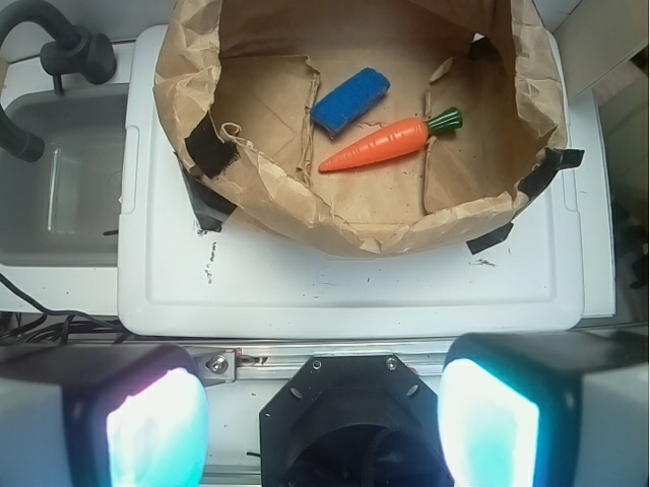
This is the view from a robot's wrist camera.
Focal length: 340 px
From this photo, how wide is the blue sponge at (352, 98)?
Roughly 0.031 m.
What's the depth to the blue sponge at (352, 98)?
About 0.281 m.
